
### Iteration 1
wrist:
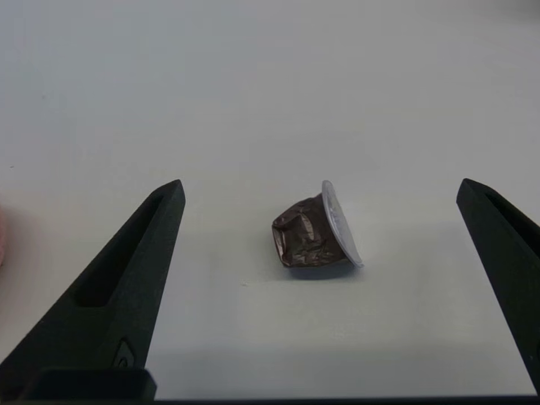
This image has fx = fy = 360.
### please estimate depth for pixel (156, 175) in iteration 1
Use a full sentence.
The z-distance from the camera to pixel (156, 175) in iteration 1 is 6.9 inches.


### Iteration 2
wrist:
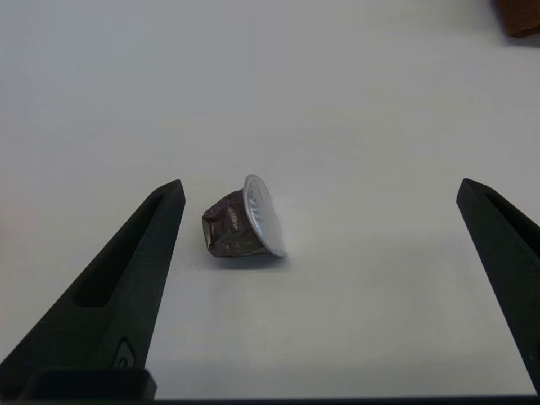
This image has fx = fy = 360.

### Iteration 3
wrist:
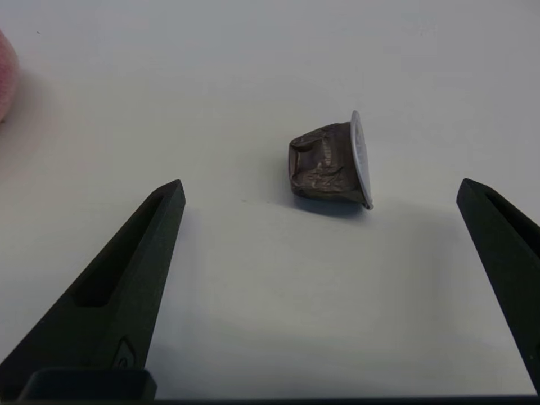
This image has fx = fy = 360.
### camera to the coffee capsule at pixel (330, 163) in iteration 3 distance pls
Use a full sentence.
The distance from the camera to the coffee capsule at pixel (330, 163) in iteration 3 comes out to 5.0 inches.

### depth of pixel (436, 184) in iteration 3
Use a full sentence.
The estimated depth of pixel (436, 184) in iteration 3 from the camera is 5.7 inches.

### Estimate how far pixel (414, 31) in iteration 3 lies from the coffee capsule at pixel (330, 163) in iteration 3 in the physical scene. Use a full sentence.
distance from the coffee capsule at pixel (330, 163) in iteration 3 to pixel (414, 31) in iteration 3 is roughly 4.1 inches

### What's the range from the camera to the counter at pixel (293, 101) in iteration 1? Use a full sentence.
Judging by eye, the counter at pixel (293, 101) in iteration 1 is 7.2 inches from the camera.

